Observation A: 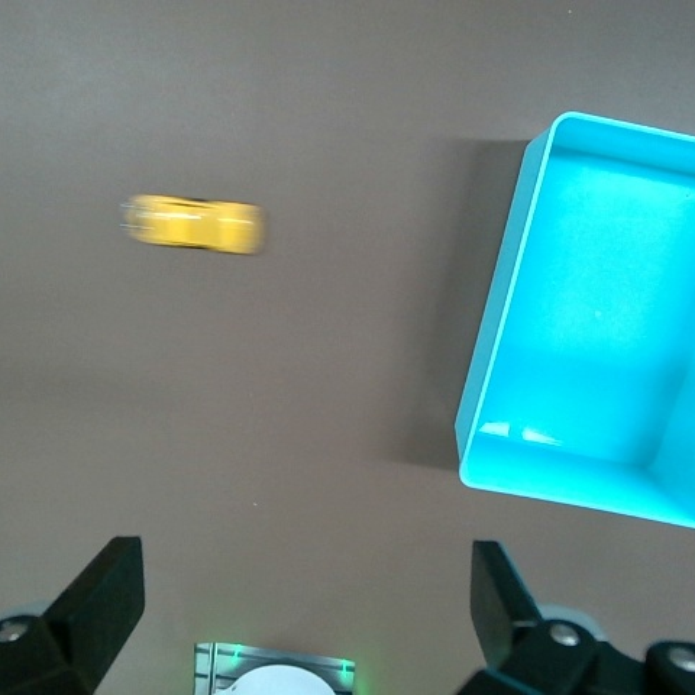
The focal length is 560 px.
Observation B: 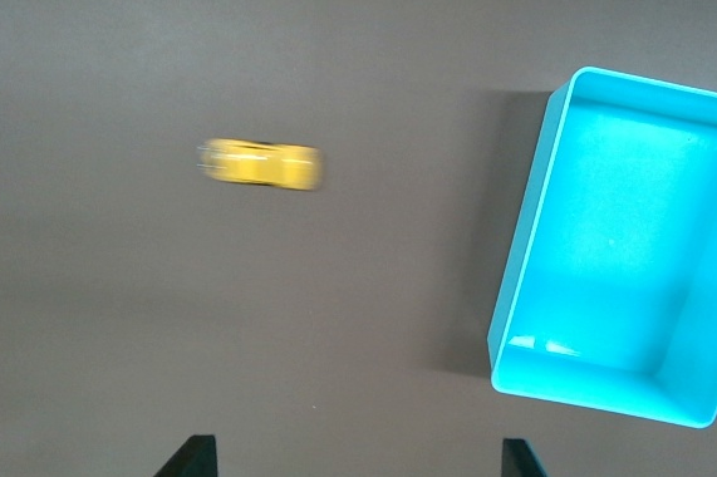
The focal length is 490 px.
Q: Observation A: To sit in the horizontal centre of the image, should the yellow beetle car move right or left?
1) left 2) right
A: 2
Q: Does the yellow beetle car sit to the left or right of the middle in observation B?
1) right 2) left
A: 2
